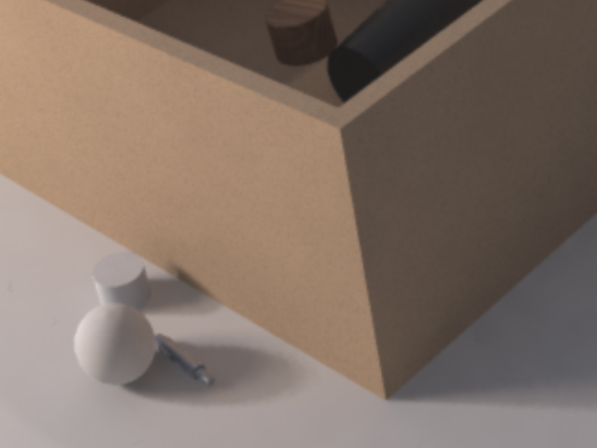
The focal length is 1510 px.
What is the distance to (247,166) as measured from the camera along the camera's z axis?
73.5cm

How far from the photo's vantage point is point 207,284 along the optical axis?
839 mm

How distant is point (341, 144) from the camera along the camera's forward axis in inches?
26.21

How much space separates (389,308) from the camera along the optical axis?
2.426 ft

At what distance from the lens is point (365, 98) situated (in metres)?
0.674

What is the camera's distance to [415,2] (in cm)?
91.7

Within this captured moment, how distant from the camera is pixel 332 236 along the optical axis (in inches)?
28.15

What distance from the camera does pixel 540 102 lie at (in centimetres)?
76.9
